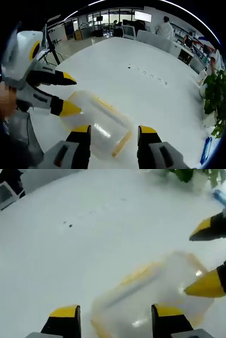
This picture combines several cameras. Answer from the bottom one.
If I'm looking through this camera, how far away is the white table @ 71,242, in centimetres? About 31 cm
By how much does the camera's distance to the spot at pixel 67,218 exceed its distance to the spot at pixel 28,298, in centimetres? About 15 cm
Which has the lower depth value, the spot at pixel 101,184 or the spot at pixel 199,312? The spot at pixel 199,312
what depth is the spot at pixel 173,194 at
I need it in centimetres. About 42 cm
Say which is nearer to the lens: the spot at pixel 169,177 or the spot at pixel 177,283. The spot at pixel 177,283
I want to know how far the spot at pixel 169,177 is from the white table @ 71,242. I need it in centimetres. About 64 cm
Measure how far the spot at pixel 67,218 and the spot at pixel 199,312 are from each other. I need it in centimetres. About 44 cm
